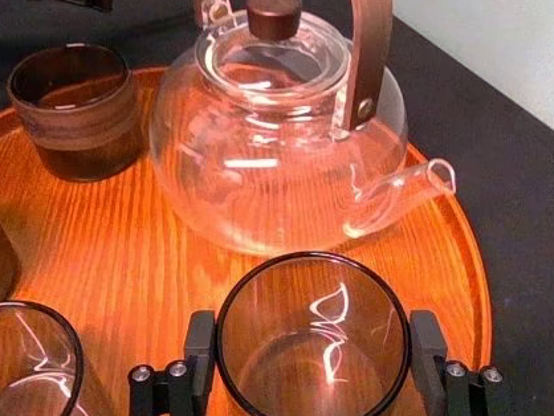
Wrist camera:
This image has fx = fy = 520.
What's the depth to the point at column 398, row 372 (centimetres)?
17.3 centimetres
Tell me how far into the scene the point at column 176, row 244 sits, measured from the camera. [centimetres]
29.5 centimetres
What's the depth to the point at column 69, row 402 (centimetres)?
17.7 centimetres
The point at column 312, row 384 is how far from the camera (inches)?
8.2 inches
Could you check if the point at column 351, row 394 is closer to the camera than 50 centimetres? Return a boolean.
True
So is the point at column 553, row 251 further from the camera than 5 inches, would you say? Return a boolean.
True
